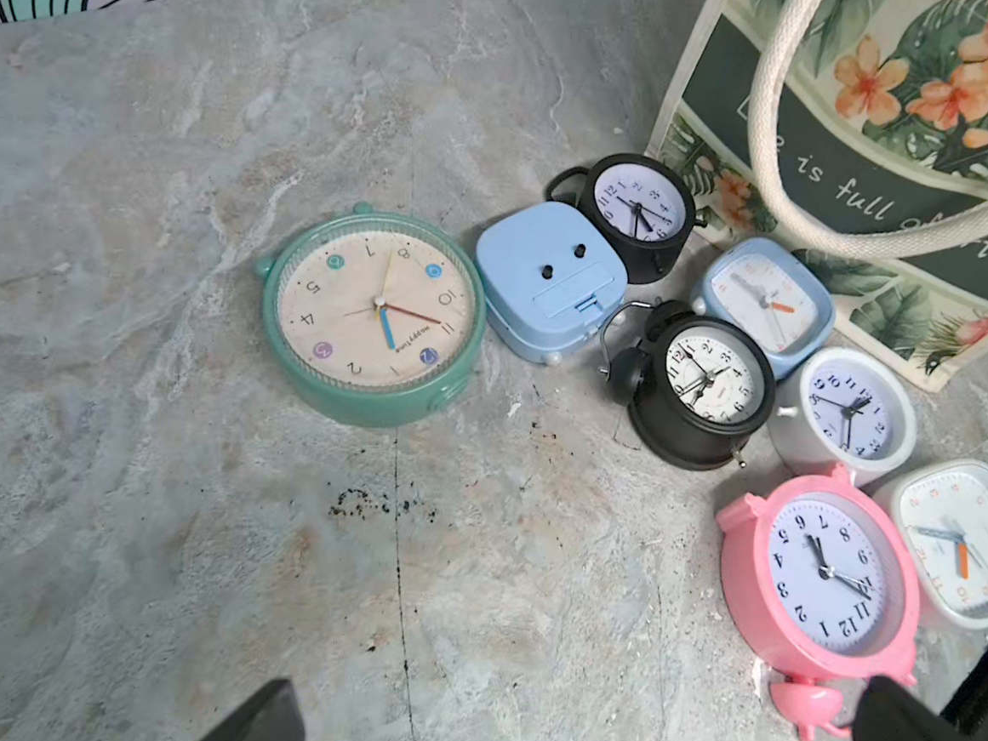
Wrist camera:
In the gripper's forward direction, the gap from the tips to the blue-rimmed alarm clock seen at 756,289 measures 33.6 cm.
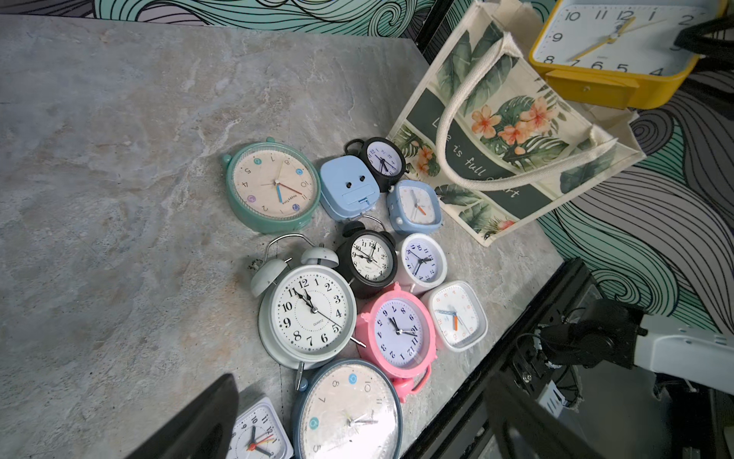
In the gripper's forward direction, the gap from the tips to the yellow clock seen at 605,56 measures 28.5 cm.
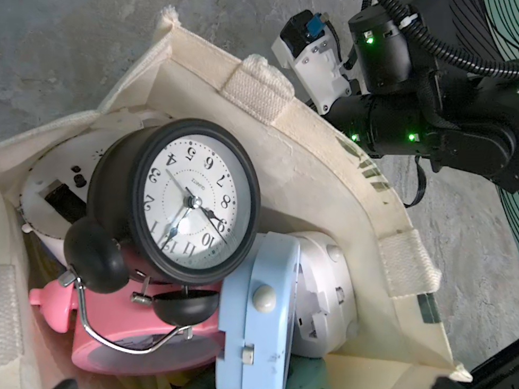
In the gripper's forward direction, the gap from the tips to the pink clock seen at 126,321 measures 8.9 cm.
